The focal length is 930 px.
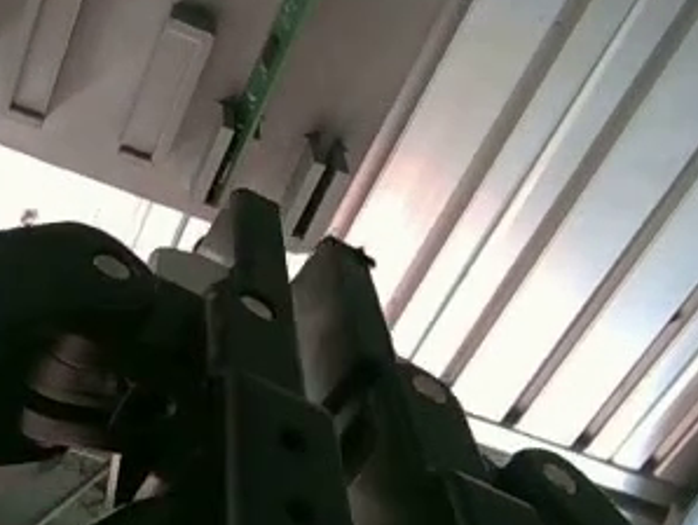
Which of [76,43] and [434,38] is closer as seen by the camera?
[76,43]

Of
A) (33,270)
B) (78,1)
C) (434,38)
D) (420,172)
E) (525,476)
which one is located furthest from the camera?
(420,172)

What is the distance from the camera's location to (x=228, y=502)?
82 mm

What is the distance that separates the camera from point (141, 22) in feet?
1.089

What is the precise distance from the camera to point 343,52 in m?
0.347

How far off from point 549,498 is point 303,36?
0.250m

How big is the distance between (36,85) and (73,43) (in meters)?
0.020

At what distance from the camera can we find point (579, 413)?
1.487 ft

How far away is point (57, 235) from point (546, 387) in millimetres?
361

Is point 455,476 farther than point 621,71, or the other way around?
point 621,71

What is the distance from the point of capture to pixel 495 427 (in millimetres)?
451

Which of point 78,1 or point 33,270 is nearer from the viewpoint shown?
point 33,270

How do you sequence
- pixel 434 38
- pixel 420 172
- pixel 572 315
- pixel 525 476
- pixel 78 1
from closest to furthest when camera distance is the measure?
pixel 525 476
pixel 78 1
pixel 434 38
pixel 420 172
pixel 572 315

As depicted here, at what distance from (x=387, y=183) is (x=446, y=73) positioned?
0.049m

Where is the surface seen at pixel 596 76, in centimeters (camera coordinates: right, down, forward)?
(9.2, -7.0, 37.1)

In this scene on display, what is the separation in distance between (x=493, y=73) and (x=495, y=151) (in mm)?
32

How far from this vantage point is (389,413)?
12.2 cm

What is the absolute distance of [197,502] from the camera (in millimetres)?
88

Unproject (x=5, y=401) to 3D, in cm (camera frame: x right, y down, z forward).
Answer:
(-4.0, 1.6, 10.3)

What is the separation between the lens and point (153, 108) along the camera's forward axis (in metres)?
0.338

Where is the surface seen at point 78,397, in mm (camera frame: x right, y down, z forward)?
(-33, 16, 108)

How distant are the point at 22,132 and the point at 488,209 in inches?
7.47

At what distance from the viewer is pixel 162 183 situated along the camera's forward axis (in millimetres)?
362
